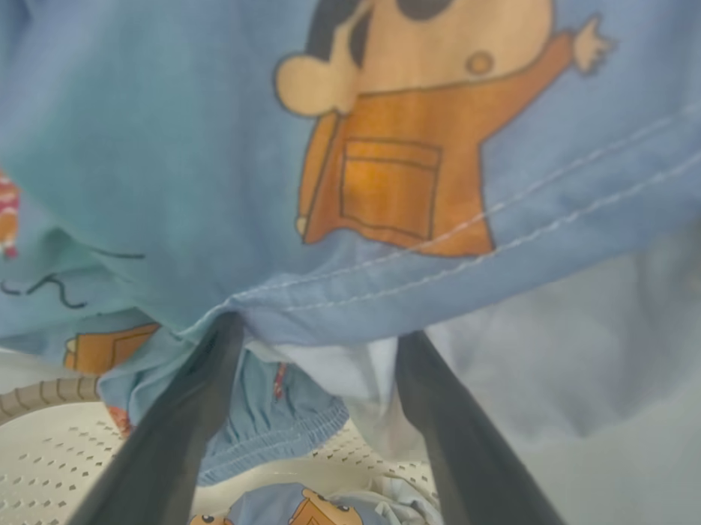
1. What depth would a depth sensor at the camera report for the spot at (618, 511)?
0.35 m
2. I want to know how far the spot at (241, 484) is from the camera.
0.24 m
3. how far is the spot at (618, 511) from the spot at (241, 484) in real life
0.34 m
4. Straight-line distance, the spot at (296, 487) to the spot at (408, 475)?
0.08 m
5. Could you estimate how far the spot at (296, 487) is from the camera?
0.25 m
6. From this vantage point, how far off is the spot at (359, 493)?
0.25 m
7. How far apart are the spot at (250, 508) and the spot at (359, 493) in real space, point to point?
0.07 m
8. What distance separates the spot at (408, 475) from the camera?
0.26 m
